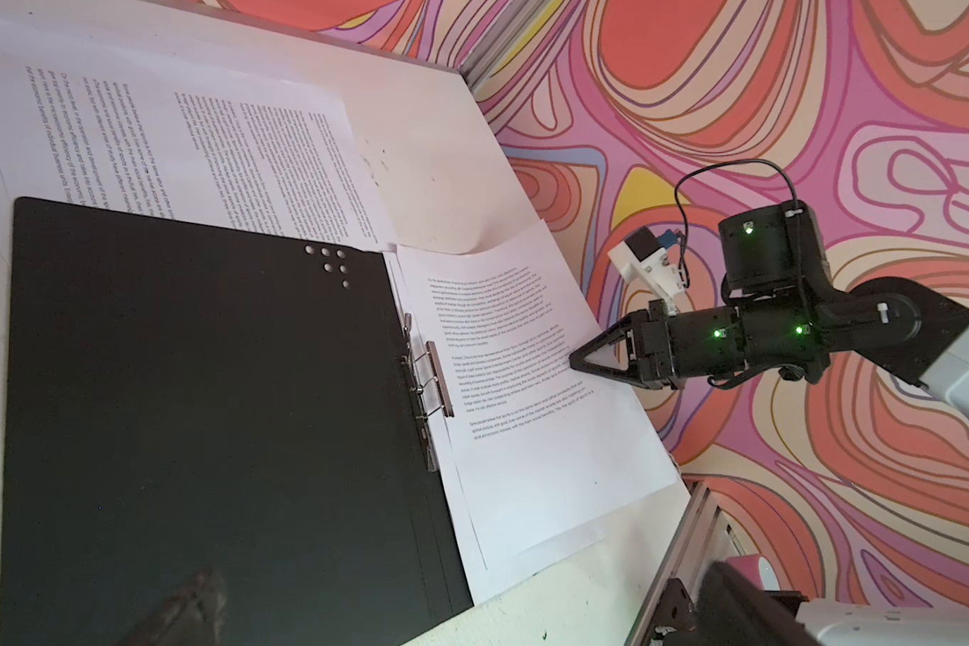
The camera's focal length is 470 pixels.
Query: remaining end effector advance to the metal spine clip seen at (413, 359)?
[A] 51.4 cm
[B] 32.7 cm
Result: B
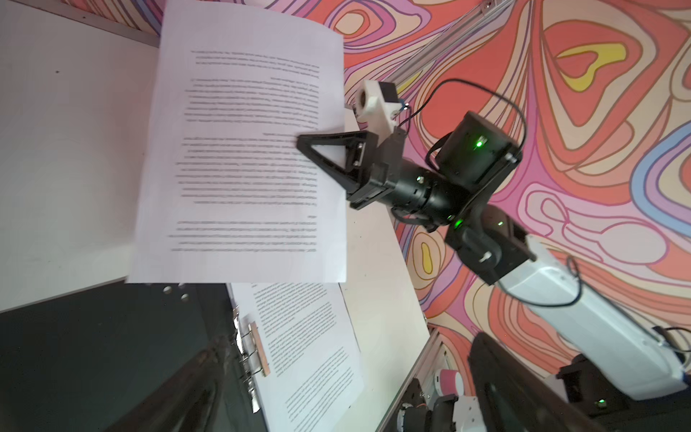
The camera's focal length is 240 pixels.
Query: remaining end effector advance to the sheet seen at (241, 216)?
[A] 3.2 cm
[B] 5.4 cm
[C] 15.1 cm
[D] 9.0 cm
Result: C
